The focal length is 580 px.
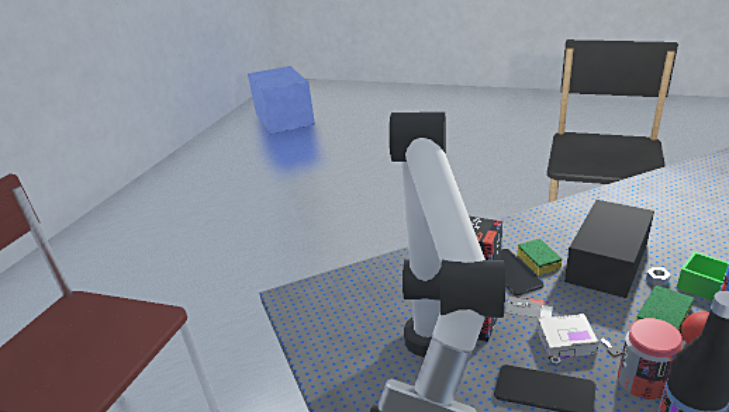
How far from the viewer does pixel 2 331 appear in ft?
7.878

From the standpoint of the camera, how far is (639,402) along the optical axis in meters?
0.866

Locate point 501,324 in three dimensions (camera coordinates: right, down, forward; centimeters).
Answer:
(26.3, 22.4, 106.1)

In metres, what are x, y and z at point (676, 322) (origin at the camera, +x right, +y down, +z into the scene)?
(0.564, 0.209, 0.980)

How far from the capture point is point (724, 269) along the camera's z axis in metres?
1.084

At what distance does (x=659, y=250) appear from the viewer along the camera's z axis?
1212 mm

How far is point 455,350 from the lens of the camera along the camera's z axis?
0.661m

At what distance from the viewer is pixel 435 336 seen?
0.676 metres

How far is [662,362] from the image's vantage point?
0.822 m

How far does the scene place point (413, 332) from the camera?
101.7cm

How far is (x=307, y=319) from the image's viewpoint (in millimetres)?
1131
